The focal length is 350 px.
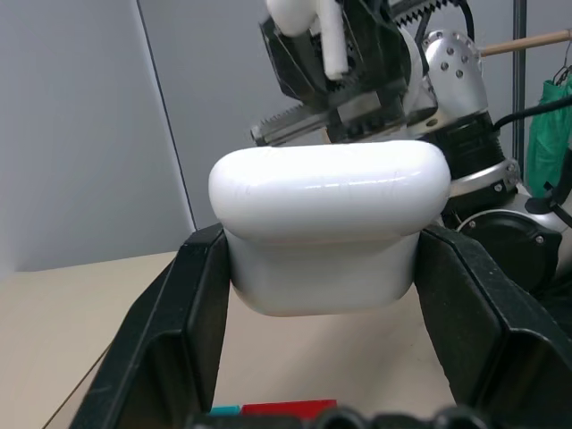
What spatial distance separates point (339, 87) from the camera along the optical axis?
0.14 meters

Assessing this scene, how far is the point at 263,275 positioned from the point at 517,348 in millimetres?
54

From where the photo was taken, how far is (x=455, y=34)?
24.7 cm

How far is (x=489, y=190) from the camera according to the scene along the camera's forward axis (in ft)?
0.83

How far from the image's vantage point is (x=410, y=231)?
75 millimetres

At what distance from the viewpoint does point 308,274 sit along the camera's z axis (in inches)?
3.44

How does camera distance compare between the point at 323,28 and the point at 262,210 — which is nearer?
the point at 262,210

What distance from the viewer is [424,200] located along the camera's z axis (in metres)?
0.07

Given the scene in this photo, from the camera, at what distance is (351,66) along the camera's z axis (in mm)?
133

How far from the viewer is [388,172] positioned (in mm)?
70

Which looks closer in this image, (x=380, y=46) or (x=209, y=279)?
(x=209, y=279)

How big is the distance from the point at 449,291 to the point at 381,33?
0.10m

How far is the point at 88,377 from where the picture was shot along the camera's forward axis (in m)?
0.37

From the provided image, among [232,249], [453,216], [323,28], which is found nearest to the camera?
[232,249]

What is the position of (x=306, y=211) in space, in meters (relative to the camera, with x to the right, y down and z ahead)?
(0.004, -0.001, 0.071)

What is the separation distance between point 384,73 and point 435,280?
0.09m

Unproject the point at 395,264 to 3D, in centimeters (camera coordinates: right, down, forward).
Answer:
(2.7, 1.2, 8.6)

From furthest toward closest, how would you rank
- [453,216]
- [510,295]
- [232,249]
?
[453,216] > [232,249] > [510,295]

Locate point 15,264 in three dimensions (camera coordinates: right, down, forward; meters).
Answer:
(-0.572, 0.105, 0.733)

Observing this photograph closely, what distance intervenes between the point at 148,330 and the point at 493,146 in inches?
10.62

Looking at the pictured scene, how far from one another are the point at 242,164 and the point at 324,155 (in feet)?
0.06

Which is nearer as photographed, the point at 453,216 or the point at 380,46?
the point at 380,46
